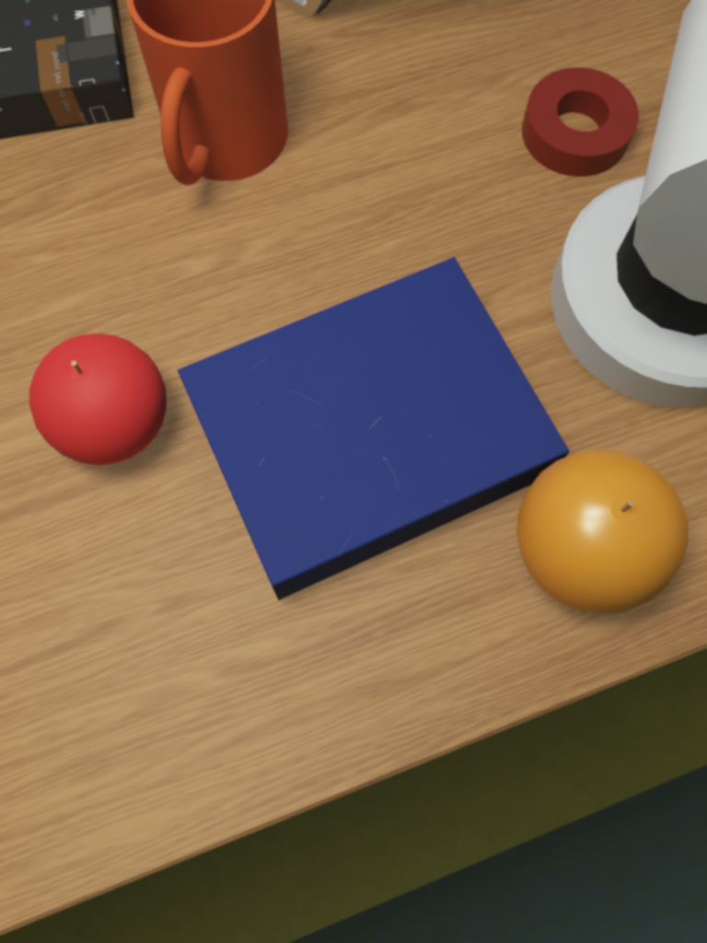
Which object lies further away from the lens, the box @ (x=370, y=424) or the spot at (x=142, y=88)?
spot at (x=142, y=88)
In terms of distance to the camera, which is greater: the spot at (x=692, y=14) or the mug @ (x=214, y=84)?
mug @ (x=214, y=84)
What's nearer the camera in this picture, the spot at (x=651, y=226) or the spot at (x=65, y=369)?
spot at (x=651, y=226)
